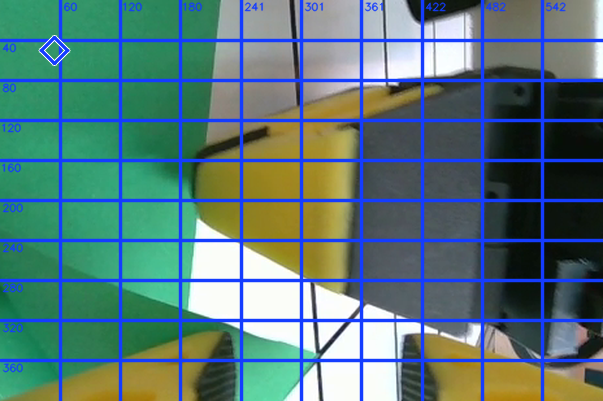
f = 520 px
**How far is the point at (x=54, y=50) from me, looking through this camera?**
approx. 11.3 centimetres

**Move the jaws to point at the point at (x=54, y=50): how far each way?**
5.8 centimetres to the left and 4.6 centimetres up

